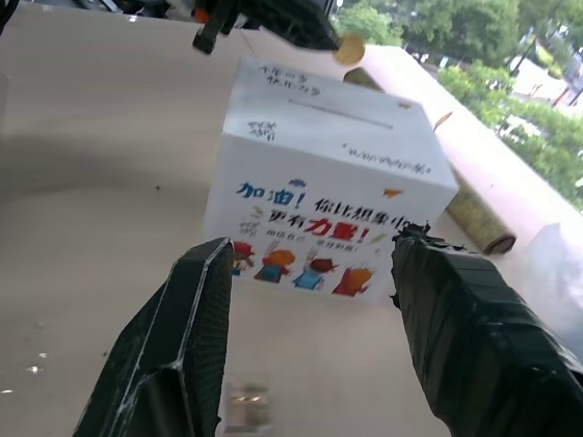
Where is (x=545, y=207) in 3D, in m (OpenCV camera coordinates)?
(0.347, -0.016, 0.566)

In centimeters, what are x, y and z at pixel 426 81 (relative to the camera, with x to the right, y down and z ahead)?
(25.2, -25.7, 76.6)

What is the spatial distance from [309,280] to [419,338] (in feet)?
0.91

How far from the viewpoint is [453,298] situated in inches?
2.89

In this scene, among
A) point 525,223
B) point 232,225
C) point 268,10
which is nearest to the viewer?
point 268,10

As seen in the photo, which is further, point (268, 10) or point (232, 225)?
point (232, 225)

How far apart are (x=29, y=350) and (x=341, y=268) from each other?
0.24 metres

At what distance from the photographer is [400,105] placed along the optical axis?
0.36m

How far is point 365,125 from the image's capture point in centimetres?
32.1

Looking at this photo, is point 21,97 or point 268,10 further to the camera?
point 21,97

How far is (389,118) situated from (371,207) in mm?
81

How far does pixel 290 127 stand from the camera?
29.3 cm

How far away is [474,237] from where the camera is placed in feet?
1.52

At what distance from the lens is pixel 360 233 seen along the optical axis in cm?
32.7

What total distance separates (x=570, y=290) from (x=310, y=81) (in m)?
0.30

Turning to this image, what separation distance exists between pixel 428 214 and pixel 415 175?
0.116 feet

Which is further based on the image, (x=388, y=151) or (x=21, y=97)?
(x=21, y=97)

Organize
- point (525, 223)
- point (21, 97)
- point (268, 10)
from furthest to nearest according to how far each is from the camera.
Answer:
1. point (525, 223)
2. point (21, 97)
3. point (268, 10)

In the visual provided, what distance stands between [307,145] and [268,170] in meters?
0.03

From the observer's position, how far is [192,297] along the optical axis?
70 millimetres

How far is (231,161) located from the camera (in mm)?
286

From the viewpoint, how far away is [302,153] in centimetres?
28.3

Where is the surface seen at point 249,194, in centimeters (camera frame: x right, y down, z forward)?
(-3.1, -1.8, 30.3)
